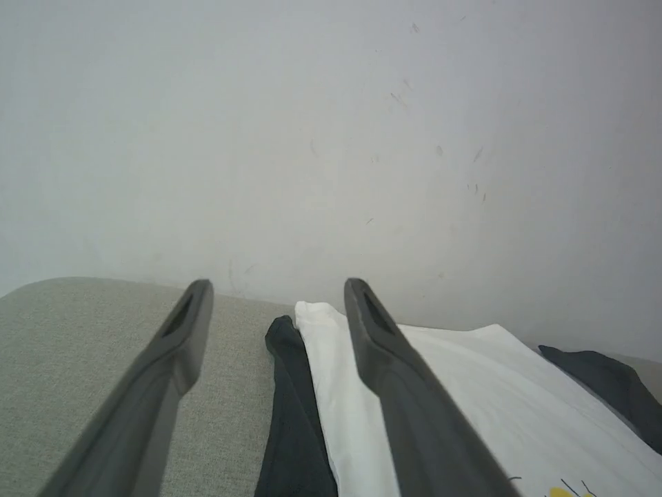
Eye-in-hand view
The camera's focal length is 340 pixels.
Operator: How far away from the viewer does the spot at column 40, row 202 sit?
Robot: Approx. 55.1 cm
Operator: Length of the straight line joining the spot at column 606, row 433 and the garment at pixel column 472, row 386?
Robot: Approx. 12.9 cm
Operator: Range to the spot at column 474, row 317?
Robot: Approx. 68.2 cm
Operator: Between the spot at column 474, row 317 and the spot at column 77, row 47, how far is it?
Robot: Approx. 82.3 cm
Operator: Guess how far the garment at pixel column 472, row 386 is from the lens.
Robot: Approx. 39.4 cm
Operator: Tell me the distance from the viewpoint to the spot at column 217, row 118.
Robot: Approx. 51.6 cm
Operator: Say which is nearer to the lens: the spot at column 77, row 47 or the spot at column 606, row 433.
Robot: The spot at column 606, row 433
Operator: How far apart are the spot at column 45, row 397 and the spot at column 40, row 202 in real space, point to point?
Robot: Approx. 45.4 cm
